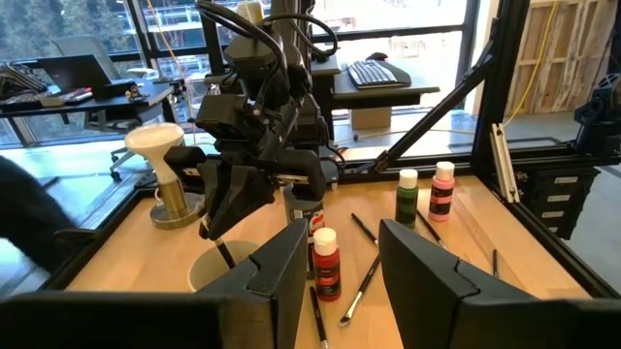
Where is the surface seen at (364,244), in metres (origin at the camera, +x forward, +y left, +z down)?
(0.497, -0.080, 0.106)

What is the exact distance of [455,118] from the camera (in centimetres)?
326.2

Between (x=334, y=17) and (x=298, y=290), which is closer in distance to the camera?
(x=298, y=290)

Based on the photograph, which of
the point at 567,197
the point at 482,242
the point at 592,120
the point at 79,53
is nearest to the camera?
the point at 482,242

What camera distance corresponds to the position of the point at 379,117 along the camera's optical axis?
326.1 cm

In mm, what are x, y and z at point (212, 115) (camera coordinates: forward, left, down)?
(305, 98, -60)

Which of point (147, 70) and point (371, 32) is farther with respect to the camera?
point (371, 32)

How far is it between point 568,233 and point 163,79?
229.8 cm

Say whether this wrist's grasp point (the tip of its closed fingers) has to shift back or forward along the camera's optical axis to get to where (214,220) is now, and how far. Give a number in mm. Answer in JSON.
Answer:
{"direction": "forward", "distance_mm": 197}

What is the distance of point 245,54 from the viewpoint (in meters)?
0.325

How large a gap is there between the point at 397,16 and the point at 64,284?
137.04 inches

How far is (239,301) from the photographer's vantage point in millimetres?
40

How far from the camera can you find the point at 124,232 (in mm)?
573

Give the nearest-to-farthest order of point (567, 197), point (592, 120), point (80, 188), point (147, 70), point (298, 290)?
point (298, 290)
point (592, 120)
point (567, 197)
point (80, 188)
point (147, 70)

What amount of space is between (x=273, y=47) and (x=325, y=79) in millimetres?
768

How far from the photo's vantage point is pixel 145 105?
1727 mm

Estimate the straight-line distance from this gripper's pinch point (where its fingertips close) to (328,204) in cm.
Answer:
49.6

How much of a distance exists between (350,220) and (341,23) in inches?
122.80

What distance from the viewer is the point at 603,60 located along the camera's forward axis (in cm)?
303.6

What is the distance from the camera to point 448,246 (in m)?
0.479

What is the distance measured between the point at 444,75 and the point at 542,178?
10.365 ft

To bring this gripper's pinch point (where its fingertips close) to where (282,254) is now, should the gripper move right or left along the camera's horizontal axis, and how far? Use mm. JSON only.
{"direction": "left", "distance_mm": 17}

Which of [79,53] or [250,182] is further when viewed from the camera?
[79,53]

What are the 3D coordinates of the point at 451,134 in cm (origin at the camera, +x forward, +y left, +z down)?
(294.4, -130.0, -40.9)

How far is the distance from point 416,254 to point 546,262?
0.483 meters

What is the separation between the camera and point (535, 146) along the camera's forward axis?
70.1 centimetres

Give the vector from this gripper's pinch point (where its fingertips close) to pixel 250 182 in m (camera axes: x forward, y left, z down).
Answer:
(0.213, 0.074, -0.014)
